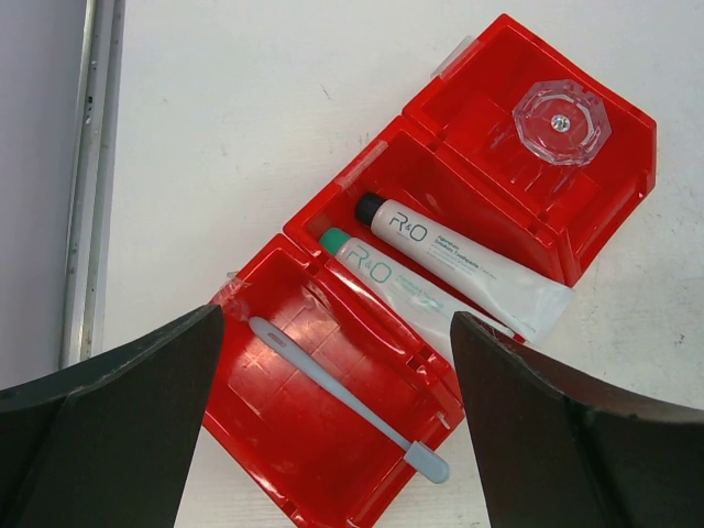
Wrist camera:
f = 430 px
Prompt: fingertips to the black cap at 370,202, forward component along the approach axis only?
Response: 17.2 cm

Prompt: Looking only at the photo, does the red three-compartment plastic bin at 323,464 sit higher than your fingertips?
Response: Nope

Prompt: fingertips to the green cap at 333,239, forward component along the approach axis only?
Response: 14.7 cm

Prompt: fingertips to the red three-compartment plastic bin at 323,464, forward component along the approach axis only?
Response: 0.9 cm

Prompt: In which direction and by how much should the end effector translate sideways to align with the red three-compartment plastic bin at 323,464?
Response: 1.4 cm left

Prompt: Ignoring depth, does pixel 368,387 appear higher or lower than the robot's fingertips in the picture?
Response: Lower

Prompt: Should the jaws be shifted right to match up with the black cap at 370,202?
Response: Yep

